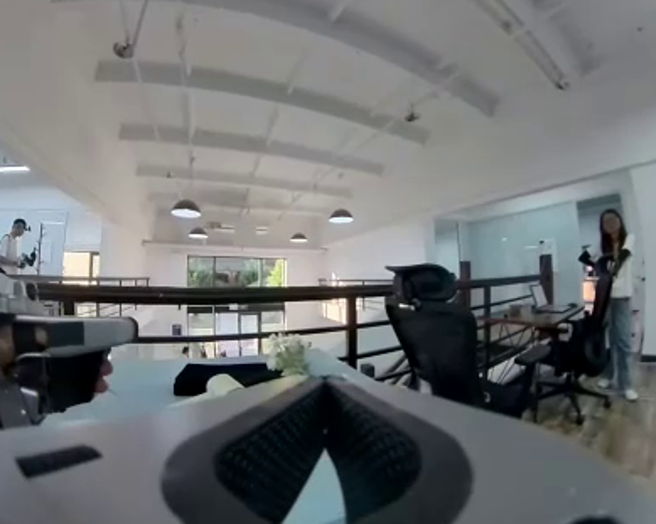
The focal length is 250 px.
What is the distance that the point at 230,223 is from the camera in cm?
633.2

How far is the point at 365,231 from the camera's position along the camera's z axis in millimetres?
6501

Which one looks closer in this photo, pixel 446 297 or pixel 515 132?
pixel 446 297

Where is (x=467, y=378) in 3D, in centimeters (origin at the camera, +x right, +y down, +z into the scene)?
(52.8, 44.9, 85.4)

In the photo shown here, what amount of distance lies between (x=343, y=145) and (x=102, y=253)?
17.701ft

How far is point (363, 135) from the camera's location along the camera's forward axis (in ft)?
14.471

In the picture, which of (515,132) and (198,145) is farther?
(198,145)

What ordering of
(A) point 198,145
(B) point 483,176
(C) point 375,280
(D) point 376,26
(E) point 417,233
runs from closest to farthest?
(D) point 376,26 → (B) point 483,176 → (A) point 198,145 → (E) point 417,233 → (C) point 375,280

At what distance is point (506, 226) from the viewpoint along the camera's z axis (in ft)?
14.954

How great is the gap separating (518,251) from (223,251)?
6.467 metres

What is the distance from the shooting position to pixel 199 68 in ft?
8.615

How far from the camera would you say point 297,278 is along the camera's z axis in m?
6.160

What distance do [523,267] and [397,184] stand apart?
3160mm

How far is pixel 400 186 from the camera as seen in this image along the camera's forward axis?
209.28 inches

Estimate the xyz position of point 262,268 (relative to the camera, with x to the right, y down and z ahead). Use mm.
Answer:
(-1576, 171, 5996)

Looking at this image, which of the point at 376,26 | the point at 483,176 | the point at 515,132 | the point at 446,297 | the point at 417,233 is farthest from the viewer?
the point at 417,233

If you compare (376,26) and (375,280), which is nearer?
(376,26)

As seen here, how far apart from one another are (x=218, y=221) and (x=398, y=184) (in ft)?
14.912

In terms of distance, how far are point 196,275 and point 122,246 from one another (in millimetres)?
1854

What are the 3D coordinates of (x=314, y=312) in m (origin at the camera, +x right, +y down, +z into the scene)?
(-0.368, 1.388, 6.892)

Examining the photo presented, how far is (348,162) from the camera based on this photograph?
524.4cm

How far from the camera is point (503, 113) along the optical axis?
304.4 cm

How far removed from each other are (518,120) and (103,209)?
7.413m
